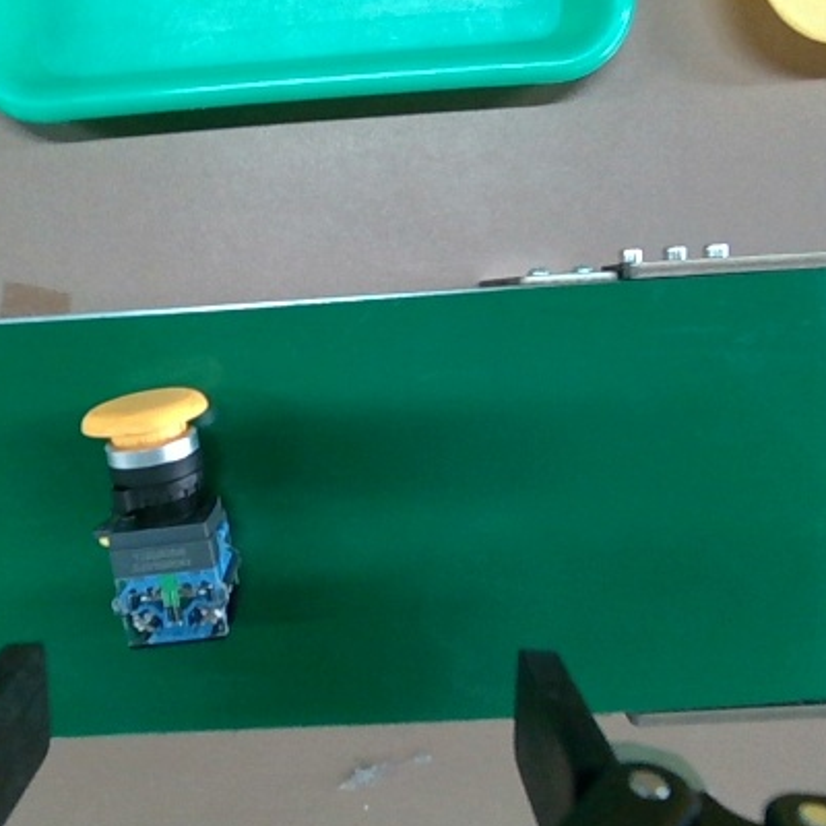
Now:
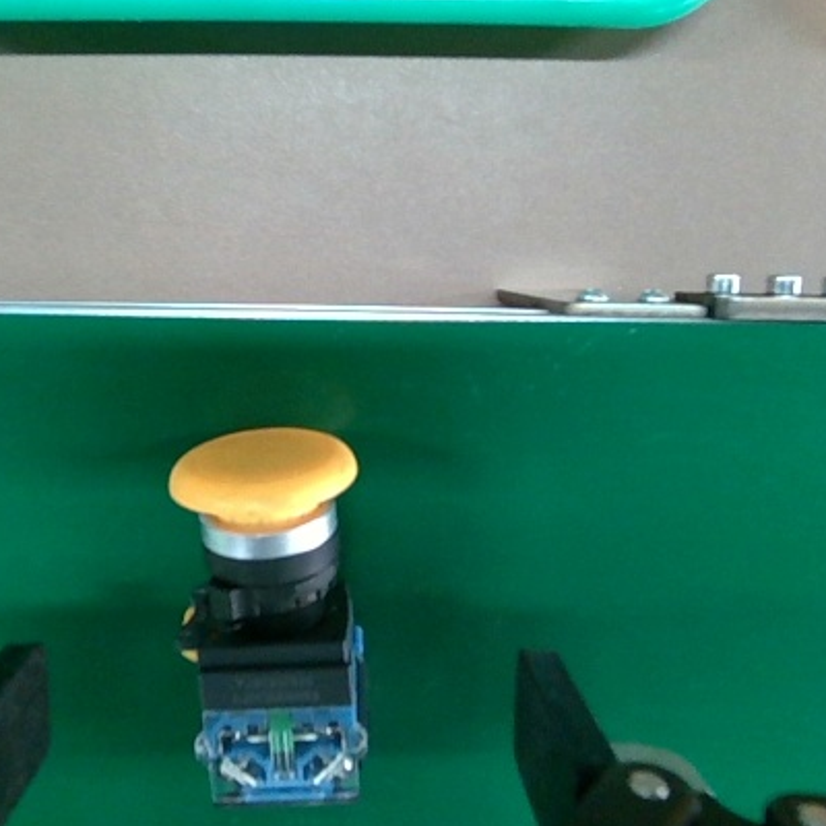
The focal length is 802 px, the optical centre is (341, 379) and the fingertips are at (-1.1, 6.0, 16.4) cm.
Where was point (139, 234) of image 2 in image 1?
[209, 261]
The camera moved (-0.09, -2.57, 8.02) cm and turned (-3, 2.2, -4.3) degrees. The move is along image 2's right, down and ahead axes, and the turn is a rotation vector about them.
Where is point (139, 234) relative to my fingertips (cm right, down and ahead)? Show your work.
Match in image 1: (209, 261)
Lens distortion: small
Corrected for the turn = (209, 261) rotated by (3, -2.2, 4.3) degrees = (187, 206)
Parallax in x = 187 − 139 = 48 px
Pixels from centre = 187 − 341 = -154 px
Depth = (focal length × move right − pixels from centre × move ahead) / parallax = (802 × (-0.09) − (-154) × 8.02) / 48 = (-72.18 − (-1235.08)) / 48 = 1162.9 / 48 = 24.2 cm
Right of the camera = (x − centre x) × depth / focal length = (139 − 341) × 24.2 / 802 = -6.1 cm
Down from the camera = (y − centre y) × depth / focal length = (234 − 379) × 24.2 / 802 = -4.4 cm
Offset = (right, down, depth) − fingertips = (-6.1, -4.4, 24.2) − (-1.1, 6.0, 16.4) = (-5.0, -10.4, 7.8) cm
If I closed now, would that point be between the fingertips? no
